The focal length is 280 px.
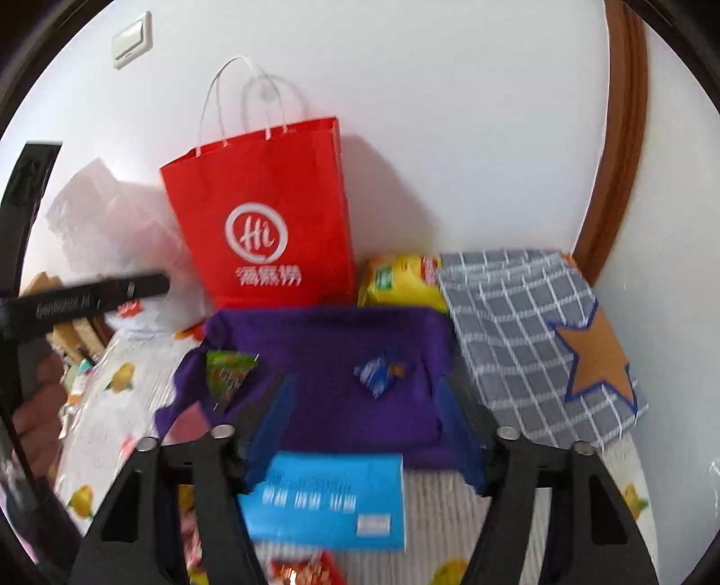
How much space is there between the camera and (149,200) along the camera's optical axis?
0.335 meters

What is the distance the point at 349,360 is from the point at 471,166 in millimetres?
334

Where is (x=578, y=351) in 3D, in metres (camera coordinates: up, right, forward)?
(-0.063, 0.298, 0.303)

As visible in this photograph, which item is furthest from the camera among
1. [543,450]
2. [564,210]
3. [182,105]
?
[564,210]

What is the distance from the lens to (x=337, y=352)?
363 millimetres

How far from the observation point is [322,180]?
266 mm

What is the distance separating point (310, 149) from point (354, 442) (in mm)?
306

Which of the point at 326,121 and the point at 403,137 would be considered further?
the point at 403,137

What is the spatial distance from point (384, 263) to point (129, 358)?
48.9 cm

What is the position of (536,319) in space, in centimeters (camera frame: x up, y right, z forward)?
(-1.9, 24.7, 34.9)

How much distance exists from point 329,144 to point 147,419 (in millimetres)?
421

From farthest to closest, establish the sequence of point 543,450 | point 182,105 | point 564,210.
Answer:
point 564,210 > point 182,105 > point 543,450

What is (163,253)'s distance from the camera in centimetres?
33.8

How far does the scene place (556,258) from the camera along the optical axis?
0.364 m

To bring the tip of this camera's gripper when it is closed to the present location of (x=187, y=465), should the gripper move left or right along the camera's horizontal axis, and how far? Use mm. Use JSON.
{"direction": "left", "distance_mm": 52}

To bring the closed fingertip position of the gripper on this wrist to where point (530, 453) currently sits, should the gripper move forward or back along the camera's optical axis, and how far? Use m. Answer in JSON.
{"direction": "back", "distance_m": 0.068}

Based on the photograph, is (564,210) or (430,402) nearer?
(430,402)

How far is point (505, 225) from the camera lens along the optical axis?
427 millimetres

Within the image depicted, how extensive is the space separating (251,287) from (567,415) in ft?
1.484

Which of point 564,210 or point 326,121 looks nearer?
point 326,121

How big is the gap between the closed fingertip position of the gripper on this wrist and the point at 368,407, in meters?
0.190

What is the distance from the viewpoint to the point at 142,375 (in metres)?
0.334

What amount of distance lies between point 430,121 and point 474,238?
0.707 feet

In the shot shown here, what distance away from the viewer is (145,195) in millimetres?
342

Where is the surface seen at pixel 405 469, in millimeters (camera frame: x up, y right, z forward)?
(-166, 41, 246)

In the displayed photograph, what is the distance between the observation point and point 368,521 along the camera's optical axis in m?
0.166

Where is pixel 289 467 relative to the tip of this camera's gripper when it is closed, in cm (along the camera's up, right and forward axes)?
(-9.9, -6.5, 7.1)
